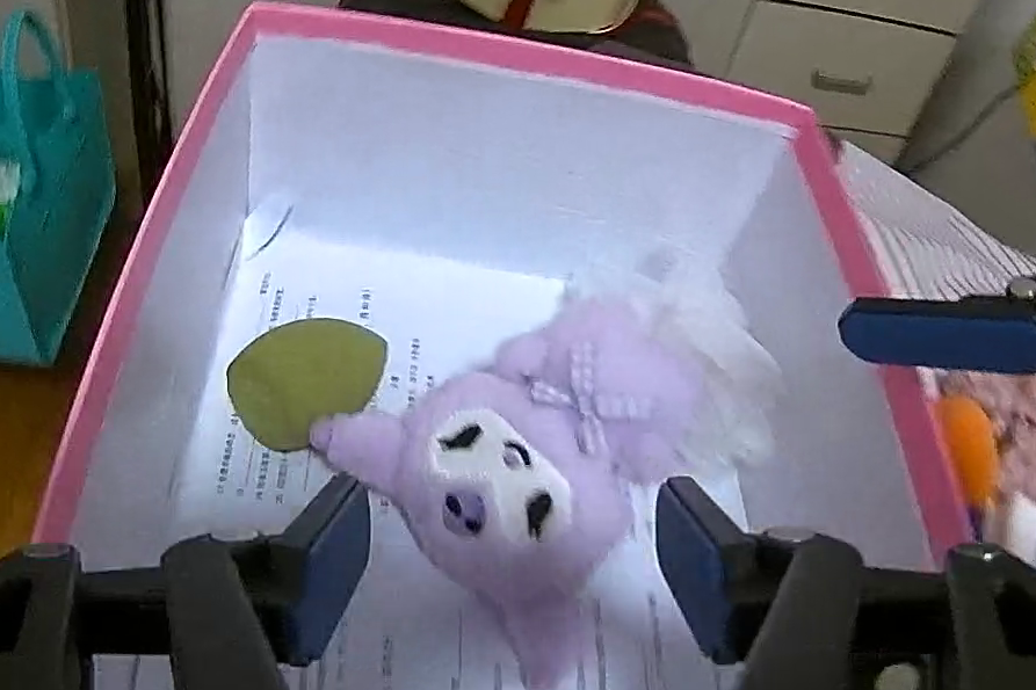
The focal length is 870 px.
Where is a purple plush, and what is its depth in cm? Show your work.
Location: (509, 470)
Edges: (429, 560), (673, 343)
Apparent span = √((673 − 429)² + (560 − 343)²) = 327 px
Actual span ≈ 10.2 cm
Depth = focal length × actual span ÷ apparent span = 870 × 10.2 ÷ 327 = 27.1 cm
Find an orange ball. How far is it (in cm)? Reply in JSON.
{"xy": [968, 428], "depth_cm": 30.8}
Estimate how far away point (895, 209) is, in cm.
48.8
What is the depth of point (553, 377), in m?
0.262
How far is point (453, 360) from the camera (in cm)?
32.2
